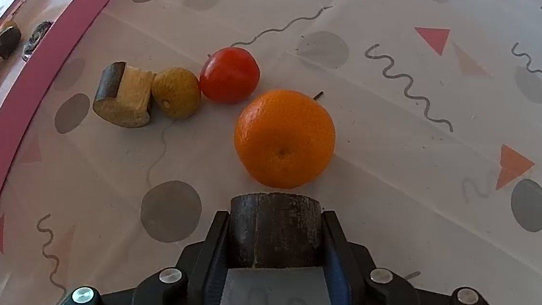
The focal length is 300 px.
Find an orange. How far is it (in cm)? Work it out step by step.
Position in the image: (285, 133)
Edges: (252, 101), (317, 176)
Size in pixels = √((317 - 252)² + (176 - 101)²) = 99 px
Real size ≈ 3.9 cm
Distance = focal length × real size / size in pixels = 300 × 3.9 / 99 = 11.8 cm
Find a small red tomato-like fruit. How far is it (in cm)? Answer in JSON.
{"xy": [231, 72], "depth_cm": 14.0}
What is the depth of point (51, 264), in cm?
11.9
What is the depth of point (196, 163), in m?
0.141
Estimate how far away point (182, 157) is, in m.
0.143
